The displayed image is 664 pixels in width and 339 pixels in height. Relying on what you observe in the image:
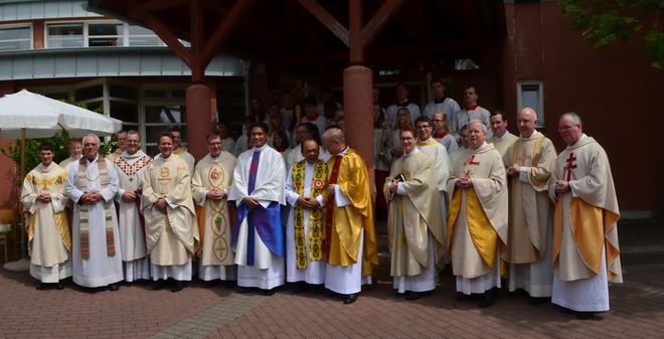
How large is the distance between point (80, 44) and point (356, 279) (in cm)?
1115

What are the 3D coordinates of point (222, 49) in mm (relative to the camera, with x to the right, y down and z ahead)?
(-2043, -2241, 10672)

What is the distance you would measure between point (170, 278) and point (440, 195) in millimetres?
3562

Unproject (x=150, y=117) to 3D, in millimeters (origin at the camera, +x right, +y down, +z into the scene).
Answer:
(-4459, -1284, 14000)

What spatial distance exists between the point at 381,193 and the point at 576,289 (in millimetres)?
3843

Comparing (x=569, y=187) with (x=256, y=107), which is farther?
(x=256, y=107)

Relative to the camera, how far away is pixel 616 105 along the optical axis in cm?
1015

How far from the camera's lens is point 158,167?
7070mm

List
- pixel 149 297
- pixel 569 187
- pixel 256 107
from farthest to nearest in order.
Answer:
pixel 256 107 > pixel 149 297 > pixel 569 187

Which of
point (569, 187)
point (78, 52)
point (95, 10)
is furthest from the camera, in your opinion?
point (78, 52)

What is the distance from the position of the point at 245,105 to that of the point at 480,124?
26.3ft

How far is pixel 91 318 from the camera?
5824 millimetres

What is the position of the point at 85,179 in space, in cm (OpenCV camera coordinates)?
(-307, 13, 709)

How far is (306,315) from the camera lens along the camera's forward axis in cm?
566

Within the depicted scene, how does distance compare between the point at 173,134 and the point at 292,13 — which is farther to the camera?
the point at 292,13

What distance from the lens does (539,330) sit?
195 inches

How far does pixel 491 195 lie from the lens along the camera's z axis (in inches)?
225

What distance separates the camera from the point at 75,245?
7.12 metres

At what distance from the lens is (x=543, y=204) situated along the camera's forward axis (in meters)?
5.78

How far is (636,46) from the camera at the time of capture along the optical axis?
33.1 feet

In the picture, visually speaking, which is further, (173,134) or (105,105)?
(105,105)

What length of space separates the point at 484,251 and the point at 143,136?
10.2 metres

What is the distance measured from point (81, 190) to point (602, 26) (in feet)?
22.1
